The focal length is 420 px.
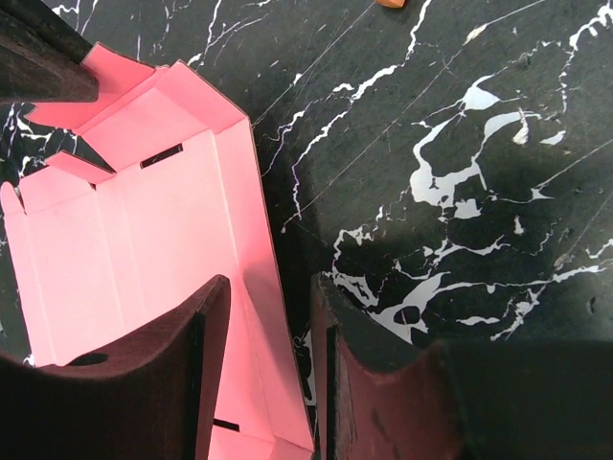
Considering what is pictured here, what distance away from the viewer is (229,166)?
0.533ft

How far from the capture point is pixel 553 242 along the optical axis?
0.123 m

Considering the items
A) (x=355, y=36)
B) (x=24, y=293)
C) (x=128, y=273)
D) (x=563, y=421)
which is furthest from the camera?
(x=24, y=293)

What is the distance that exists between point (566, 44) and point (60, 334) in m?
0.283

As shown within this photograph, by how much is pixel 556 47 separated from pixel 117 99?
0.495 ft

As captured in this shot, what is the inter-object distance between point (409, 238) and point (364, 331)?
6.0 centimetres

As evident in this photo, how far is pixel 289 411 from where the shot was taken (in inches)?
6.46

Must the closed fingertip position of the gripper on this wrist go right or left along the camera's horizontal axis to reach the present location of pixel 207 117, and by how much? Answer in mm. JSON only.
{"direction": "left", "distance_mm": 24}

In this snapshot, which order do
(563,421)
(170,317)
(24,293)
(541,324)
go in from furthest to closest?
(24,293) > (541,324) > (170,317) > (563,421)

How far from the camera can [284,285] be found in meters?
0.170

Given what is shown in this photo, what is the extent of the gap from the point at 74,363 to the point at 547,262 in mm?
124

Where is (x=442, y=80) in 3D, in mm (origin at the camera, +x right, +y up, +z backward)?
(43, 47, -134)

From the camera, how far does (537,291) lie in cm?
12.6

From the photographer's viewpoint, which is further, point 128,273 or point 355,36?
point 128,273

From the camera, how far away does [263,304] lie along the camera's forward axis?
163mm

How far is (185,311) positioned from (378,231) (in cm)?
7.5

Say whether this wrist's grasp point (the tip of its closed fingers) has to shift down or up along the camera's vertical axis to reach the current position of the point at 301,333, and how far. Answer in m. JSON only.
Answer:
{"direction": "down", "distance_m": 0.023}

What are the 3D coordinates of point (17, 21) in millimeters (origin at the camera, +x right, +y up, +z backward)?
(-85, 61, -118)

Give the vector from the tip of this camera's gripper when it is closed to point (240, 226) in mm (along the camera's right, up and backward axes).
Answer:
(-12, 20, -15)

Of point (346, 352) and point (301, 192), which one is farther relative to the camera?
point (301, 192)

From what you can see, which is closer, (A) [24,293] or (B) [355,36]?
(B) [355,36]

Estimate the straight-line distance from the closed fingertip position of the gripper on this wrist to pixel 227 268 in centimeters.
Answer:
2.9

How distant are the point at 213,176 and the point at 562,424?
15.4 cm

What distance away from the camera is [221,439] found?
18.7 centimetres

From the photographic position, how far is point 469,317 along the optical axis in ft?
0.447

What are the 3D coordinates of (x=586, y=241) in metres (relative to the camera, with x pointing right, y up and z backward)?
(0.078, -0.003, -0.119)

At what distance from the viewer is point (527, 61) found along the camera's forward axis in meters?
0.122
